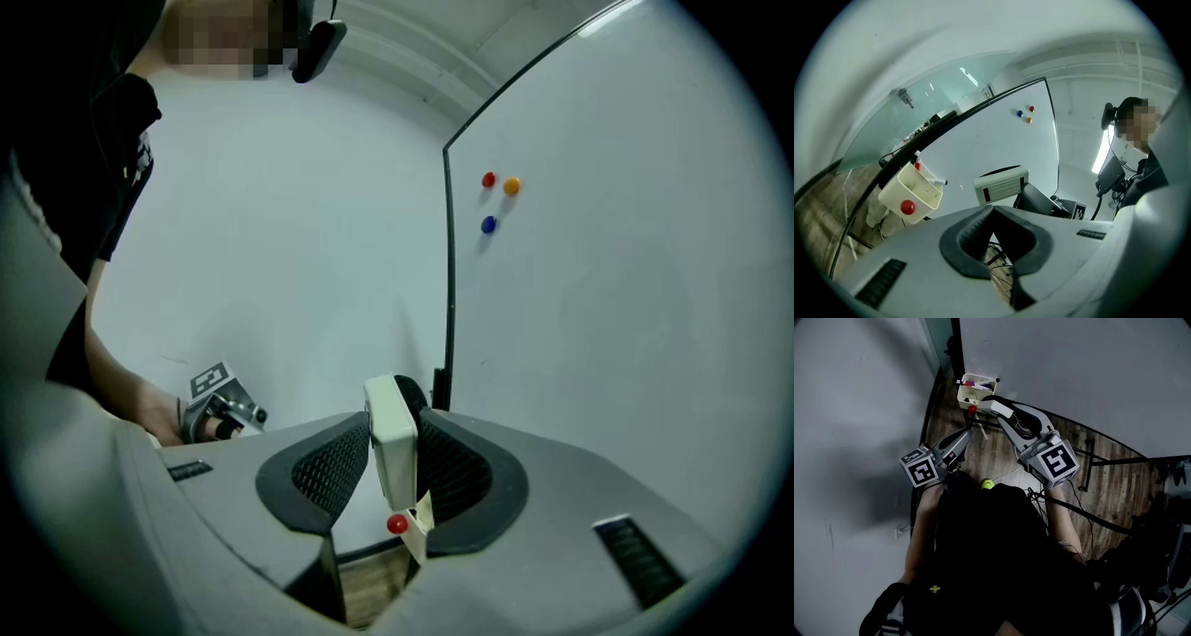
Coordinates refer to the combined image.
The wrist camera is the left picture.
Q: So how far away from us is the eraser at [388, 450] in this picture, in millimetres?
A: 95 mm
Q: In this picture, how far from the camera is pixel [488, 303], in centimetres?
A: 23.8 cm
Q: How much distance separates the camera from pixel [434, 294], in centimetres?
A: 93.5 cm
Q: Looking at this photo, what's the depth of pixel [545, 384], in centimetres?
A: 15.5 cm
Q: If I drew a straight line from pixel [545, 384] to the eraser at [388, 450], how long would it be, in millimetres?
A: 166 mm
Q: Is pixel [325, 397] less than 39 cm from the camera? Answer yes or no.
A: No
